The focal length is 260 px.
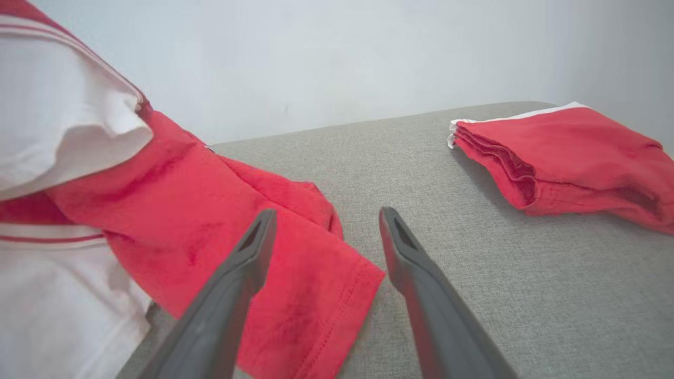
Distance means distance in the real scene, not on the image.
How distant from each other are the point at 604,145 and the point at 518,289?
151mm

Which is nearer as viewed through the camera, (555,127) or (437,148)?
(555,127)

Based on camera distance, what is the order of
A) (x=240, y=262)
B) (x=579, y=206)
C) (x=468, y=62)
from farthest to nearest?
(x=468, y=62) > (x=579, y=206) > (x=240, y=262)

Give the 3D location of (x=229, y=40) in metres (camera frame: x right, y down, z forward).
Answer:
(-0.203, -0.323, 0.483)

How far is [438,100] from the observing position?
0.545m

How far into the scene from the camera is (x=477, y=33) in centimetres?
47.1

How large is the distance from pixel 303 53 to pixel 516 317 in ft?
1.749

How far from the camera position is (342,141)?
0.351 m

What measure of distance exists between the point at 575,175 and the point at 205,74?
608 mm

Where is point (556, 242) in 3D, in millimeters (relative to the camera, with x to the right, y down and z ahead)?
(155, 23, 176)

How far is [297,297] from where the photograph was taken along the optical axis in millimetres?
161

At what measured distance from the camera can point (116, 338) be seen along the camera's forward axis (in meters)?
0.166

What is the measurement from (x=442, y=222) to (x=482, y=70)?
468mm

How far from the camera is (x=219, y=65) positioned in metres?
0.509

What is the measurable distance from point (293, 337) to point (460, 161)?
9.00 inches

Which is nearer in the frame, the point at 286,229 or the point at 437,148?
the point at 286,229

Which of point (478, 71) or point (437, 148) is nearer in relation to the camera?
point (437, 148)

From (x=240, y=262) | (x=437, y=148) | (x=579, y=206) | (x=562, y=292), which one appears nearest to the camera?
(x=240, y=262)

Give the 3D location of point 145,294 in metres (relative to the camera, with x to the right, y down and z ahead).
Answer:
(-0.146, 0.065, 0.193)

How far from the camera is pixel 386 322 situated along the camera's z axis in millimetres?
155

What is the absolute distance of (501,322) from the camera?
145mm

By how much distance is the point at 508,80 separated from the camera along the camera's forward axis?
20.35 inches

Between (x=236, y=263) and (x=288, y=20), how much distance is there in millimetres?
530
